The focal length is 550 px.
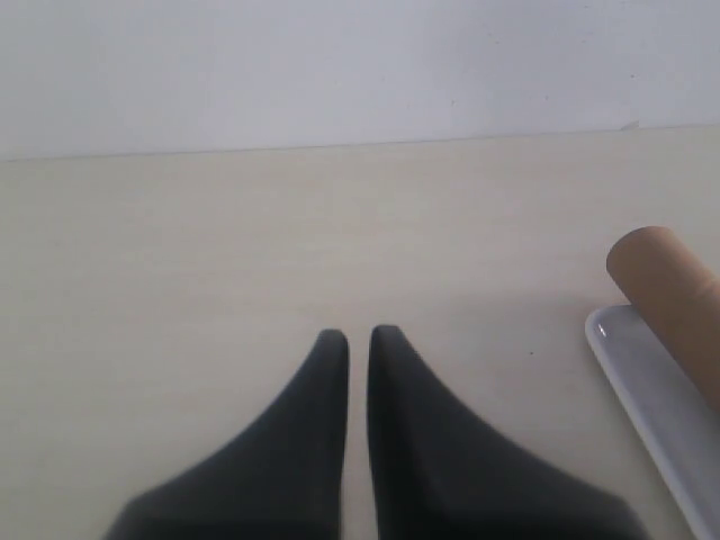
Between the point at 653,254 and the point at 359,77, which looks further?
the point at 359,77

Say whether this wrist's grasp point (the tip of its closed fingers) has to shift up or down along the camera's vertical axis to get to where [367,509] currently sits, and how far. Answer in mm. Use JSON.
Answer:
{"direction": "down", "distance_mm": 104}

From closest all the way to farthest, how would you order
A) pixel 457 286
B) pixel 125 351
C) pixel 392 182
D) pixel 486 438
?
1. pixel 486 438
2. pixel 125 351
3. pixel 457 286
4. pixel 392 182

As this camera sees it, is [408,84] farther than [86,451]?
Yes

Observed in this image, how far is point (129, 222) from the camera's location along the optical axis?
1.775 ft

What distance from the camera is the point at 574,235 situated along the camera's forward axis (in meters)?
0.489

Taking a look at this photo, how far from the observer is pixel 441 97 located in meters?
0.646

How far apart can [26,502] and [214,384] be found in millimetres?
115

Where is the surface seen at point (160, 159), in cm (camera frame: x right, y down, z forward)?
(-23.6, -10.3, 66.5)

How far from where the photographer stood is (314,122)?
2.154ft

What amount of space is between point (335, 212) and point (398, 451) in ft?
1.540

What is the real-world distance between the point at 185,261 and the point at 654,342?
367 mm

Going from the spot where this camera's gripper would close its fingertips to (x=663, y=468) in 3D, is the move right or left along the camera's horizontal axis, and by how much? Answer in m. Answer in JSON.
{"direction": "right", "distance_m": 0.160}

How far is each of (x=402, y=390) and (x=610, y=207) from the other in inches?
19.67

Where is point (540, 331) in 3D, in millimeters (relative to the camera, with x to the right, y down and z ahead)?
(128, 60, 388)

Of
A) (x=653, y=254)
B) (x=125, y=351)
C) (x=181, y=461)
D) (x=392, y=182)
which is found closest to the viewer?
(x=181, y=461)

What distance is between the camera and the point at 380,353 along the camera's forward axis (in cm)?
10.2

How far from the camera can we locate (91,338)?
0.403 meters

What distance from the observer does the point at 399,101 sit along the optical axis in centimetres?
64.6

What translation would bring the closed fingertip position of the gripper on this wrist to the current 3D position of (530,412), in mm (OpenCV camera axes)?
(101, 67, 211)

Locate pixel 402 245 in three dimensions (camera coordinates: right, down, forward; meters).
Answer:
(0.039, 0.001, 0.487)

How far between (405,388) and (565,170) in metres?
0.561

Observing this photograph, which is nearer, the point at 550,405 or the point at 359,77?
the point at 550,405

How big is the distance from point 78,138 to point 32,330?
1.048 ft

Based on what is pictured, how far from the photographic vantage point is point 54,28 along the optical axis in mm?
584

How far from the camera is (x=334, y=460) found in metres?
0.070

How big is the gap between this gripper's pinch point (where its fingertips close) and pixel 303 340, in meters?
0.277
